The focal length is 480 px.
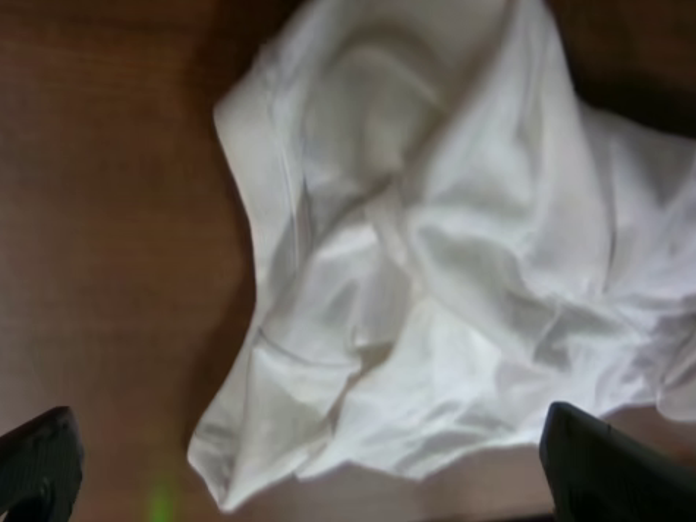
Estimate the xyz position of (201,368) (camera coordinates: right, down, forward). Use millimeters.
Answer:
(-62, 45, 195)

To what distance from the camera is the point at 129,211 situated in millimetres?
146

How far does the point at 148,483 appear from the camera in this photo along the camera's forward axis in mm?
234

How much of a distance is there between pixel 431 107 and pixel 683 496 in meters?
0.104

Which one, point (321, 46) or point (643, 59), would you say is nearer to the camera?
point (321, 46)

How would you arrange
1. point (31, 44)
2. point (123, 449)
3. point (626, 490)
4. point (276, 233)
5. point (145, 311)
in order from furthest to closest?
point (123, 449)
point (145, 311)
point (276, 233)
point (31, 44)
point (626, 490)

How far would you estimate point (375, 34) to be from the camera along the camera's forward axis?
129 millimetres

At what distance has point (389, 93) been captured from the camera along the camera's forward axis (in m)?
0.133

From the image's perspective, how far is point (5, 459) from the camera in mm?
69

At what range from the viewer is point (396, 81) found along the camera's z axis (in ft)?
0.433

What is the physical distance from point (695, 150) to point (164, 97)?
176mm

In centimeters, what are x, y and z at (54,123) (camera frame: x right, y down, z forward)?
(-8.1, -3.8, 12.5)

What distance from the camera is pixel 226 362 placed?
0.197 metres

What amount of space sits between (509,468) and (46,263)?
0.301 meters

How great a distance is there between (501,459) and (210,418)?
198 mm

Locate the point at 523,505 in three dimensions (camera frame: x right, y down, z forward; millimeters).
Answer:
(132, 185, 366)

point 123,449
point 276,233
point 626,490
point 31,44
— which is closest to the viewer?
point 626,490

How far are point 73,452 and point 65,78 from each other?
93 millimetres

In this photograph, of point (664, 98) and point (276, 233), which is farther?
point (664, 98)

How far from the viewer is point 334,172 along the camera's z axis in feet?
0.465

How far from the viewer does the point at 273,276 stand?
6.27 inches

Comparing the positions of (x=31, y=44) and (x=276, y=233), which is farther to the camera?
(x=276, y=233)

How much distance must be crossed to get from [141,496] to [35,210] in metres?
0.172
